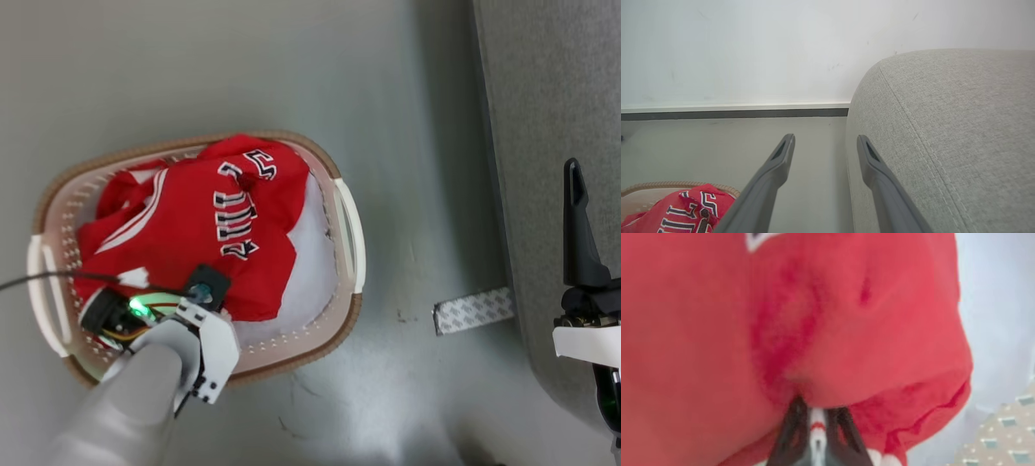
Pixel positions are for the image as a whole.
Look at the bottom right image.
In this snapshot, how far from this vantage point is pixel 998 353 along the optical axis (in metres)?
0.149

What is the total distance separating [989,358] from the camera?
0.150 m

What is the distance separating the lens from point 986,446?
12.5 centimetres

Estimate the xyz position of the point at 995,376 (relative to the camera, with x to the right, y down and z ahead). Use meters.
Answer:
(0.078, 0.013, 0.145)

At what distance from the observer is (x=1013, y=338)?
14.8 cm

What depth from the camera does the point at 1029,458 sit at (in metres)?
0.107

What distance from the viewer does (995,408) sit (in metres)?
0.136

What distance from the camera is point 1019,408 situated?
0.417 feet

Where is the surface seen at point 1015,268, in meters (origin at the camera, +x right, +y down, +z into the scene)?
(0.087, -0.038, 0.150)

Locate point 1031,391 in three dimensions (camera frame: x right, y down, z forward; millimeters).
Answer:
(84, 17, 129)

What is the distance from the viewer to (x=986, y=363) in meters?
0.150

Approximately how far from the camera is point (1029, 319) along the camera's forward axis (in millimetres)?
145
